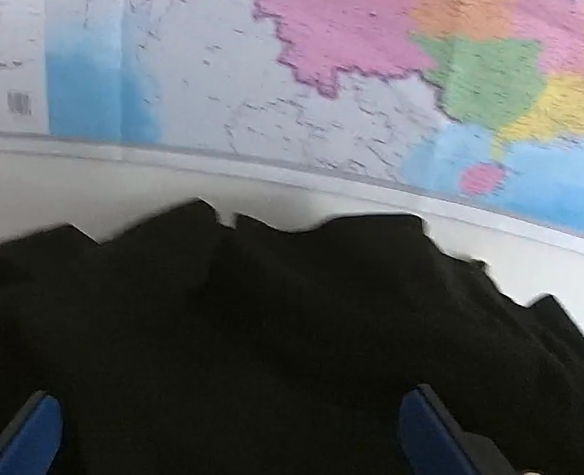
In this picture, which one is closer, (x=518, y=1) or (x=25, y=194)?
(x=518, y=1)

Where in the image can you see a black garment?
(228, 351)

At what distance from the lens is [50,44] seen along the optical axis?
288mm

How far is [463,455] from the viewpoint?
73 mm

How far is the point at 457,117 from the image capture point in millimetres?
290

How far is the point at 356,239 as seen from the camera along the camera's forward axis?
0.256 metres

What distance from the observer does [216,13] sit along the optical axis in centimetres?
27.6

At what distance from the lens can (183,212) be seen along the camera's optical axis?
0.737ft

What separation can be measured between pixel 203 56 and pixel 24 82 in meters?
0.159

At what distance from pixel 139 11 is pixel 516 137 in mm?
289

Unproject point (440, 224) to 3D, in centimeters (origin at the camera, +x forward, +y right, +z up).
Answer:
(32.7, 11.5, 1.0)

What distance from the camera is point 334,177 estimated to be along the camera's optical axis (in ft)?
1.047

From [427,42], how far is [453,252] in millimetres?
161

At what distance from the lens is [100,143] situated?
321mm

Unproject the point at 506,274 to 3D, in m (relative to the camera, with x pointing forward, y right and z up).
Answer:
(0.340, 0.183, -0.028)

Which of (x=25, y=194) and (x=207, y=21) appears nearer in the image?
(x=207, y=21)

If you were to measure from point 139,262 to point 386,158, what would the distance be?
19.6 cm
